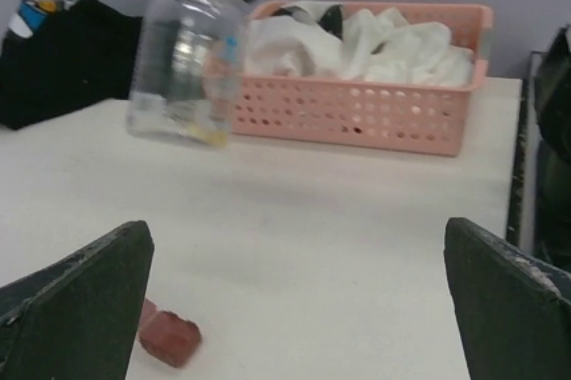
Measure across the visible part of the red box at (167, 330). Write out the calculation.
Actual size ≈ 3.1 cm
Endpoints: (154, 356), (176, 315)
Apparent size = √((176 - 154)² + (356 - 315)²) = 47 px
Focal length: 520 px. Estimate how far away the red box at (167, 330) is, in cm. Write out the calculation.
Depth = focal length × actual size / apparent size = 520 × 3.1 / 47 = 34.3 cm
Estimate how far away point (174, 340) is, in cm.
36.0
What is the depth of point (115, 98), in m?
0.71
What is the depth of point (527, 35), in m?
0.68
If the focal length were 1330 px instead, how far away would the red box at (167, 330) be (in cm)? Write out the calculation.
Depth = focal length × actual size / apparent size = 1330 × 3.1 / 47 = 87.7 cm
